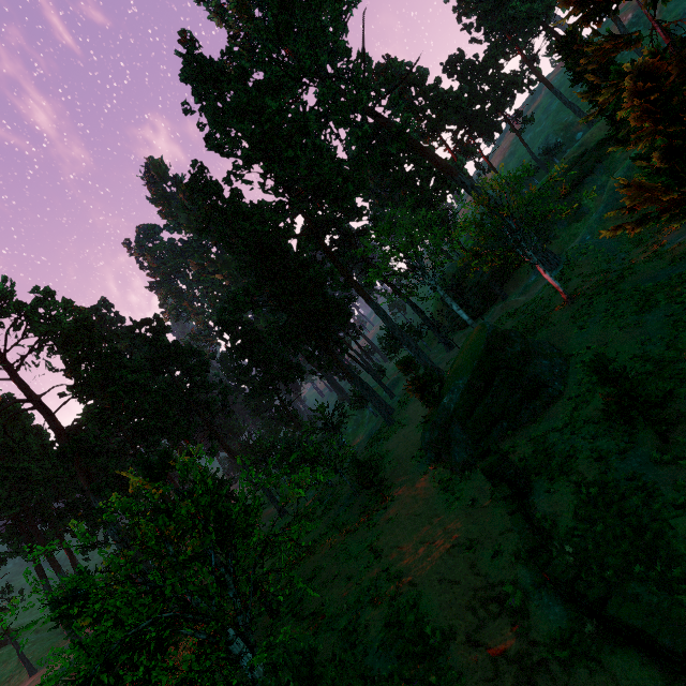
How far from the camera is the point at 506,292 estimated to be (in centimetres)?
4669

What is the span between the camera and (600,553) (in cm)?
971

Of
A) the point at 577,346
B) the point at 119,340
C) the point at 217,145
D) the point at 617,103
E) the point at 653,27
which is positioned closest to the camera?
the point at 653,27

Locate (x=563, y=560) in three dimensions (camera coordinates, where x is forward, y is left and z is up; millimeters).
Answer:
(10383, -6668, -6570)

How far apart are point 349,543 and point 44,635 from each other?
229 feet

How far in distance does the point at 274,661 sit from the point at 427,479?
38.2 feet

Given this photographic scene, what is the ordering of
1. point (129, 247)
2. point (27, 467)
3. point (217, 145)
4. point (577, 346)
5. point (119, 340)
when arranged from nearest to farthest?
point (577, 346) < point (217, 145) < point (27, 467) < point (119, 340) < point (129, 247)

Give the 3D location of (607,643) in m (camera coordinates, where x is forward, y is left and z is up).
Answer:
(7.86, -6.06, -6.89)

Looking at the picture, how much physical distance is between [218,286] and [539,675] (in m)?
75.7

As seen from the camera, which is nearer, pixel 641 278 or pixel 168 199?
pixel 641 278

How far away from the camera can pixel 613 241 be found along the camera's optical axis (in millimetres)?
29844

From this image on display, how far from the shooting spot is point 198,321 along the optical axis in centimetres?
6931

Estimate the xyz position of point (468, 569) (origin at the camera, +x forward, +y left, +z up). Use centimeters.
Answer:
(1306, -480, -863)

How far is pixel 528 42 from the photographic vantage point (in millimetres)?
46156

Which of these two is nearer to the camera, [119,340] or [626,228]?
[626,228]

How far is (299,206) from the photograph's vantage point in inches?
1241

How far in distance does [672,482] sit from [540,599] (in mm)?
5134

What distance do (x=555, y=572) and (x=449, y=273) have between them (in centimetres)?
4850

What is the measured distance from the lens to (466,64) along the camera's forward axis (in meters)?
51.0

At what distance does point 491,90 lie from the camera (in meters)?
50.2

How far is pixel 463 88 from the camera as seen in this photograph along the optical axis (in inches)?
1948

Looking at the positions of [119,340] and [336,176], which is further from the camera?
[119,340]

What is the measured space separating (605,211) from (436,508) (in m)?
32.2
